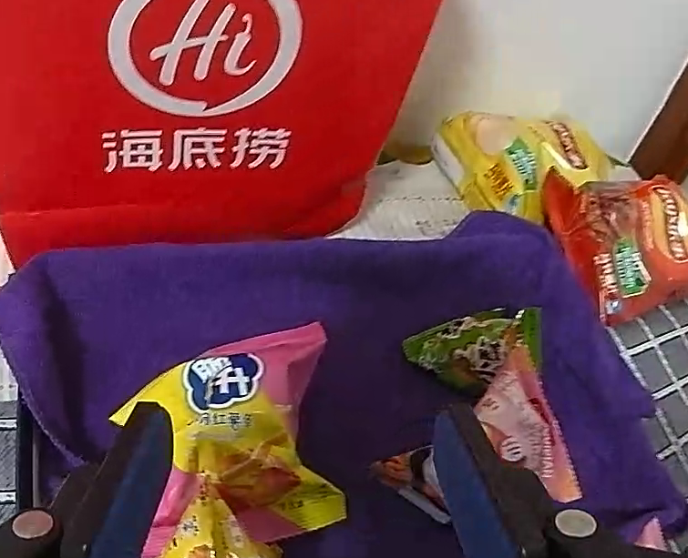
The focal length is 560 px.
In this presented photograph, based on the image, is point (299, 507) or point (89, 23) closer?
point (89, 23)

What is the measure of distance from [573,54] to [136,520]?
0.531 m

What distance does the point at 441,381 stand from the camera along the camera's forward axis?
315 mm

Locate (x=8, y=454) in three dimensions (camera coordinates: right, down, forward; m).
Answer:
(-0.162, 0.087, 0.227)

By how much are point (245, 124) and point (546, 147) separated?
267mm

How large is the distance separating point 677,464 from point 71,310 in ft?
1.288

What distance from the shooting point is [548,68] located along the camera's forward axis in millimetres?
478

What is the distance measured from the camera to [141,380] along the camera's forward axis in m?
0.272

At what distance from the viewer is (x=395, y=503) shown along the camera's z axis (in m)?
0.260

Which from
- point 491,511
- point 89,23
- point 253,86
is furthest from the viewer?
point 253,86

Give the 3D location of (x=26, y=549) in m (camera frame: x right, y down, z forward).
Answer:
(-0.044, 0.039, 0.063)

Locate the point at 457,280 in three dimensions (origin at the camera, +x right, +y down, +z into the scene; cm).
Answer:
(7.3, 0.1, 35.3)

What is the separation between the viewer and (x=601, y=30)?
459 millimetres

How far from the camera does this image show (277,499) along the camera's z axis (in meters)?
0.222

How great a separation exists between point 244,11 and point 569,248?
27.4 centimetres

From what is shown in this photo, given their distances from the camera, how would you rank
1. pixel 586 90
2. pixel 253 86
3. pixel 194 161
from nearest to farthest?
pixel 253 86, pixel 194 161, pixel 586 90

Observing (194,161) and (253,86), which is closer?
(253,86)

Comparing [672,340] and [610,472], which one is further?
[672,340]

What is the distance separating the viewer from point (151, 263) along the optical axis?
0.287 meters

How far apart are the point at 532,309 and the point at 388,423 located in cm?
9.7

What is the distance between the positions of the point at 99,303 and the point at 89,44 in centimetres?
13.8

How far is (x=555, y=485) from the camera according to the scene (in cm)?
24.4

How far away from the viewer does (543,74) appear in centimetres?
48.2
